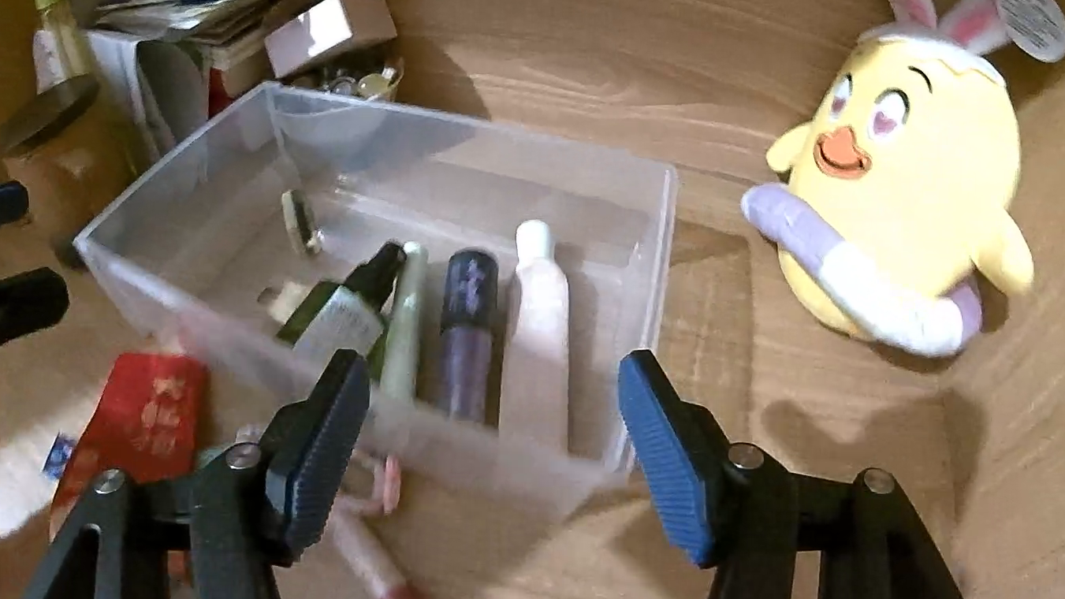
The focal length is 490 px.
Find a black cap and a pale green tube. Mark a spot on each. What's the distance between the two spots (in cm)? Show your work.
Black cap: at (470, 294), depth ≈ 22.4 cm
Pale green tube: at (409, 298), depth ≈ 23.1 cm
Difference in the image plane ≈ 3.0 cm
Depth difference = 23.1 - 22.4 = 0.7 cm
Straight-line distance = √(difference in the image plane² + depth difference²) = √(3.0² + 0.7²) = 3.1 cm
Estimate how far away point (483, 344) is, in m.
0.212
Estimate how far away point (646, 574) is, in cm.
15.5
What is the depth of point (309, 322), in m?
0.191
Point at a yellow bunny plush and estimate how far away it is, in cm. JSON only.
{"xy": [903, 169], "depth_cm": 16.2}
